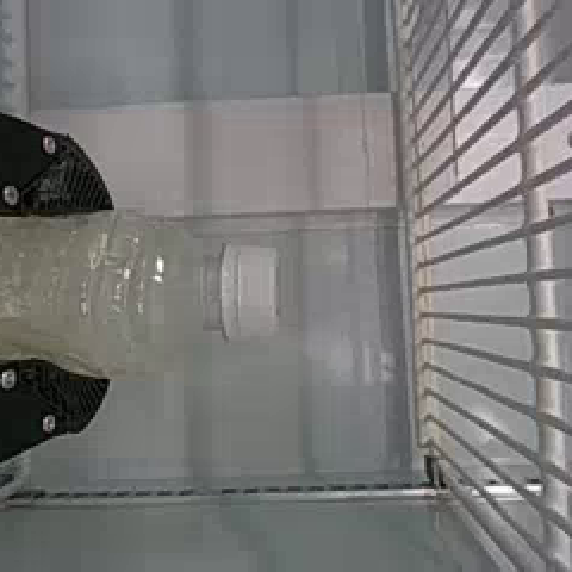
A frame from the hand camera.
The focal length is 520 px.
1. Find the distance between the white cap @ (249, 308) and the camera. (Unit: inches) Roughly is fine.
The depth is 6 inches.
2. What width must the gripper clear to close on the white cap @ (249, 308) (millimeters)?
That'd be about 17 millimeters.
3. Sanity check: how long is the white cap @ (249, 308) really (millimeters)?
Maybe 29 millimeters.
